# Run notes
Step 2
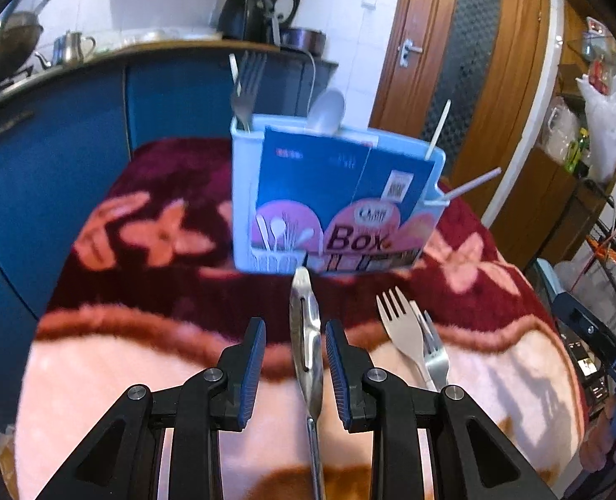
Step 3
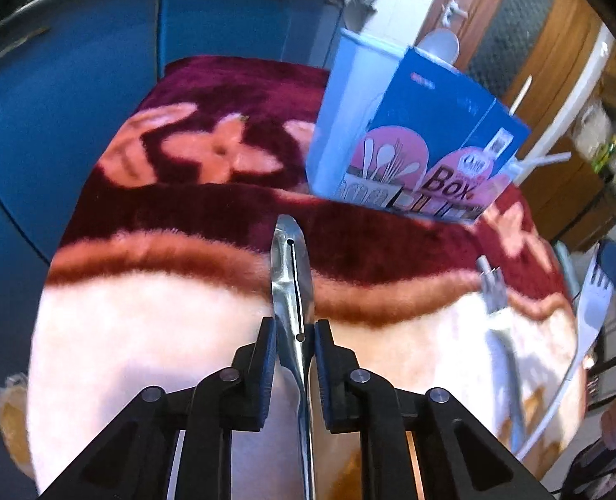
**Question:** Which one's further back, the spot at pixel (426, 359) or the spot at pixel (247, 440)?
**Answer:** The spot at pixel (426, 359).

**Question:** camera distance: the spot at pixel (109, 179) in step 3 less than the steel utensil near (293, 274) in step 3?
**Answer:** No.

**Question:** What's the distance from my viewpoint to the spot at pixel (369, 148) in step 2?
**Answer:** 148 mm.

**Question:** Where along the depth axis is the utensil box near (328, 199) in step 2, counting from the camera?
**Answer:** 170 mm.

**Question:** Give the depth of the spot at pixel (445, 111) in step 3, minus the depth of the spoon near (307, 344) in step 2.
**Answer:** -43 mm.

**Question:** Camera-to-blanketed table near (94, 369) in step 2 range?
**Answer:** 115 mm.

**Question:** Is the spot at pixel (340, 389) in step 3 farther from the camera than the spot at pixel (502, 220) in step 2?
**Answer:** No.

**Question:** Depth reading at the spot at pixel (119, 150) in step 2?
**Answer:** 408 mm.

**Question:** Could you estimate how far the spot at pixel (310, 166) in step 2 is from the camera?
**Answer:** 154 mm.

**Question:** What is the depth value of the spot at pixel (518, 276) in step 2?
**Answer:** 283 mm.

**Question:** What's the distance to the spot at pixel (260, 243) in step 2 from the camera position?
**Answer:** 191 mm.

